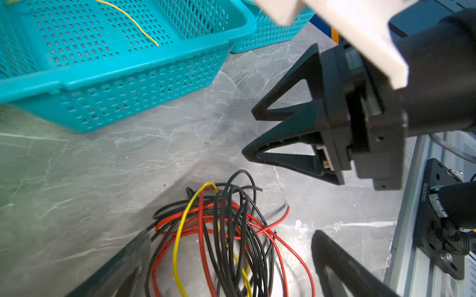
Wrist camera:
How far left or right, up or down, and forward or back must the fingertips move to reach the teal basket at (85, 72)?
9.9 centimeters to the left, 7.9 centimeters up, 5.8 centimeters forward

